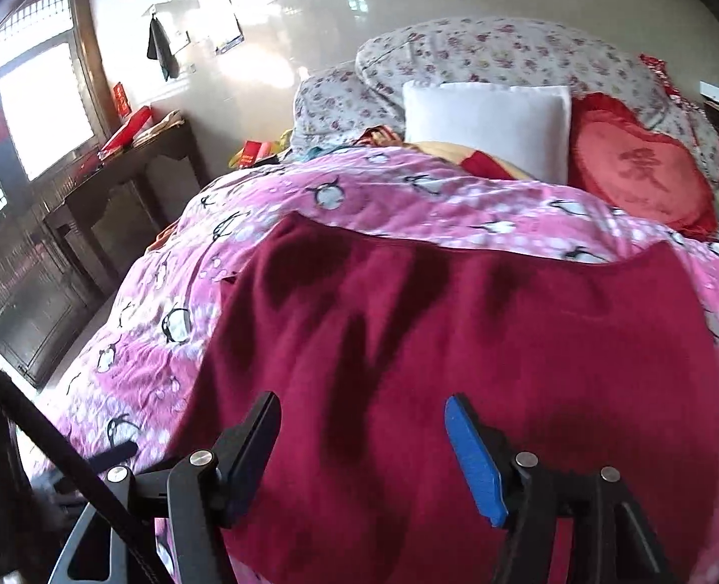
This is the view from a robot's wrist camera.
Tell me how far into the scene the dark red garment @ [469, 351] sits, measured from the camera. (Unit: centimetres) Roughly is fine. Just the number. 18
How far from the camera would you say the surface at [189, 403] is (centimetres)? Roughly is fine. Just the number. 19
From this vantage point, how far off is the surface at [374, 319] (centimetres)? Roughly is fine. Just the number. 21
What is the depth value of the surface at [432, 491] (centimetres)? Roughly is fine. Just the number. 14
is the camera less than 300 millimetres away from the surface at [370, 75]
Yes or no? no
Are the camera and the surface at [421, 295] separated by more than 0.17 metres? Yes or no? yes
